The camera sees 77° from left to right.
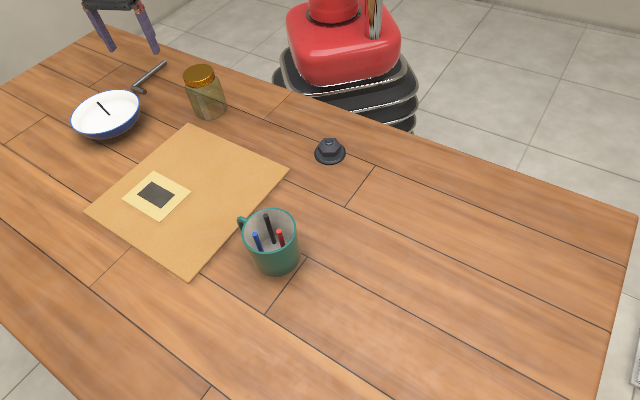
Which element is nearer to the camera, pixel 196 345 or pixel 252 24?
pixel 196 345

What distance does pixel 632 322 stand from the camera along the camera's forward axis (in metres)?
1.420

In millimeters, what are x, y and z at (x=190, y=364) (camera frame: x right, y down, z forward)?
(-221, 280, 683)

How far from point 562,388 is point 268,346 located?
0.469 m

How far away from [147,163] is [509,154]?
165.7 cm

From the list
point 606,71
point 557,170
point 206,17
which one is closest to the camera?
point 557,170

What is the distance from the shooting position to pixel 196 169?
0.953m

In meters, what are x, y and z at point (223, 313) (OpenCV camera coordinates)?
(-0.177, 0.208, 0.735)

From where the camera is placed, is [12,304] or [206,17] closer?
[12,304]

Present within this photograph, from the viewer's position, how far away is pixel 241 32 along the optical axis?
9.310ft

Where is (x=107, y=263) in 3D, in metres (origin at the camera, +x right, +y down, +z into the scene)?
(-0.435, 0.130, 0.821)

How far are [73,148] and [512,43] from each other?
2493 mm

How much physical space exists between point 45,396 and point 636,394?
1.995 meters

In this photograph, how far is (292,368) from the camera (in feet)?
2.185

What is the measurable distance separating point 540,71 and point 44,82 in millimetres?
2408

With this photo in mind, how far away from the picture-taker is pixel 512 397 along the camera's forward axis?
24.18 inches

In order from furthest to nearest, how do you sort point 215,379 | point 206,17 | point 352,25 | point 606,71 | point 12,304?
point 206,17
point 606,71
point 352,25
point 12,304
point 215,379

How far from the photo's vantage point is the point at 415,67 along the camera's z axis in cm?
242.8

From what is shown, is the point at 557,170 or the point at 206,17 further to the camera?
the point at 206,17

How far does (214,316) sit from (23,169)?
2.252 ft

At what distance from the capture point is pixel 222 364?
0.679 metres

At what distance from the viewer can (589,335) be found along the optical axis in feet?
2.167

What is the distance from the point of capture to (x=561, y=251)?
75.7 cm
